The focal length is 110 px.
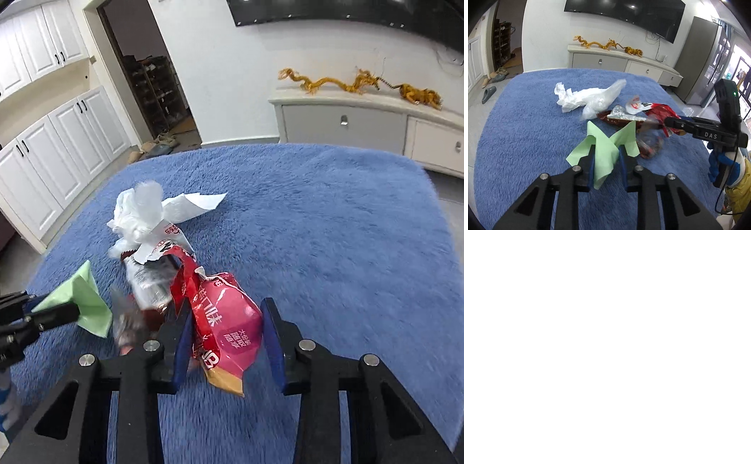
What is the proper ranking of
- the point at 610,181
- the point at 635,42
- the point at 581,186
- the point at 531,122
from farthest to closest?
the point at 635,42, the point at 531,122, the point at 610,181, the point at 581,186

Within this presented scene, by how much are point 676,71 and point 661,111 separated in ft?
6.797

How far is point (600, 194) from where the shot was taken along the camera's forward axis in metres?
0.124

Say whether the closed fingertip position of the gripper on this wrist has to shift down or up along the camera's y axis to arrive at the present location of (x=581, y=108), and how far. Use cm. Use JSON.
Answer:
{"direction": "up", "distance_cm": 5.8}

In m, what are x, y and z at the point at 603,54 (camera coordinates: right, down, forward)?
(-0.043, -0.645, 0.942)

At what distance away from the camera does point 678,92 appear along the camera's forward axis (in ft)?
5.531

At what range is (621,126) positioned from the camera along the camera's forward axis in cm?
19.6

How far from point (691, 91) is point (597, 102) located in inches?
77.18

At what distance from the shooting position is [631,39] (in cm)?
112.9

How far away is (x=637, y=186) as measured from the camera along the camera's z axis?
0.064 m

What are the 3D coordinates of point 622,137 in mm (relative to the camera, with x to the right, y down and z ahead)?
(19, 24, 138)

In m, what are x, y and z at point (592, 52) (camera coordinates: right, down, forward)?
(-0.153, -0.637, 0.890)

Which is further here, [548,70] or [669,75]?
[669,75]

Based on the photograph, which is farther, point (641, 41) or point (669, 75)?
point (669, 75)

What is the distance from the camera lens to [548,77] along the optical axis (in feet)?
0.929

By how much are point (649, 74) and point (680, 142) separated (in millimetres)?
1326

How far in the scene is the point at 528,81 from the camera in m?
0.253

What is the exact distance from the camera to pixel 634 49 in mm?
1139

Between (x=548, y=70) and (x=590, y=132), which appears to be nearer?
(x=590, y=132)

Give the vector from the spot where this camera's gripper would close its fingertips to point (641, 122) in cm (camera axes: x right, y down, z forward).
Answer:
(5.8, -2.8, 4.7)

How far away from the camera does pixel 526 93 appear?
0.717 ft

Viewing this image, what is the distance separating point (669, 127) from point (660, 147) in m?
0.043

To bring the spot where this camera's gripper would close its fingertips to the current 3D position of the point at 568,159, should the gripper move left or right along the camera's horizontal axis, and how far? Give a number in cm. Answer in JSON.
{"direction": "left", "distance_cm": 5.5}

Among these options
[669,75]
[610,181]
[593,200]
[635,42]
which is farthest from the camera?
[669,75]

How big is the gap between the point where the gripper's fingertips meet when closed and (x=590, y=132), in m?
0.029

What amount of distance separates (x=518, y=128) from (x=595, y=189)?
17.6cm

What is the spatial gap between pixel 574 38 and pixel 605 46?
373 mm
